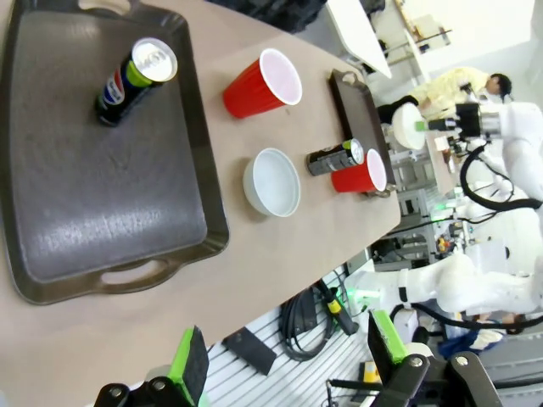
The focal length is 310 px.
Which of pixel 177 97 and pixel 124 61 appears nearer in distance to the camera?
pixel 124 61

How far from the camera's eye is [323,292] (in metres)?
0.845

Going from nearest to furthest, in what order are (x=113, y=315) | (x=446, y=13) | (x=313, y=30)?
1. (x=113, y=315)
2. (x=313, y=30)
3. (x=446, y=13)

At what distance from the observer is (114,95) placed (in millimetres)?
286

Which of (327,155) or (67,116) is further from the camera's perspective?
(327,155)

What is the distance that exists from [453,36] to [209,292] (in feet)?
17.716

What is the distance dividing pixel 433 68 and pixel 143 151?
484.7 centimetres

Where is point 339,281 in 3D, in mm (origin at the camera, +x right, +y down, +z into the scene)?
(237, 228, 940)

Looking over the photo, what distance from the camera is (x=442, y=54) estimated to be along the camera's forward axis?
12.277 ft

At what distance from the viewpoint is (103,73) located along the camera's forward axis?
34.1 cm

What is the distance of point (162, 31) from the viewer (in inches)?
16.57

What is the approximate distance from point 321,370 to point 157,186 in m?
0.739

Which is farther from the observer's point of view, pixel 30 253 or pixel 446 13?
pixel 446 13

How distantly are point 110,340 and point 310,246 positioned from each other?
42.3 cm

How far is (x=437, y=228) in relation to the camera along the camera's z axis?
2.716m

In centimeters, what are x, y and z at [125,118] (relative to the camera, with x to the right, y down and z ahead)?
(-17.3, -11.3, 34.2)

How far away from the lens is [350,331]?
0.910m

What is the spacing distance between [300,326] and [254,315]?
0.327m

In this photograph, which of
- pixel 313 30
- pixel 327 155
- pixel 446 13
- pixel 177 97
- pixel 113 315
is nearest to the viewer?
pixel 113 315

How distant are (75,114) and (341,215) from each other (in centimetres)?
60.7

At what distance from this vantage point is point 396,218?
107.8 cm

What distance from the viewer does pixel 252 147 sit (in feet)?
1.773

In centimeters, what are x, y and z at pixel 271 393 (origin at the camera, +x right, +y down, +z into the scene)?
(1.6, 44.9, 66.4)
